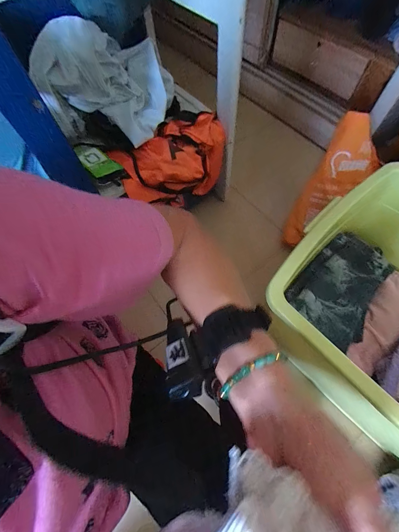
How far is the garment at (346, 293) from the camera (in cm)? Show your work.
Opposite edges: (381, 250), (313, 325)
True span ≈ 24.1 cm
Span in pixels = √((381 - 313)² + (325 - 250)²) = 101 px
Focal length ≈ 240 px
Distance from the camera = focal length · true span / span in pixels = 240 · 24.1 / 101 = 57.3 cm
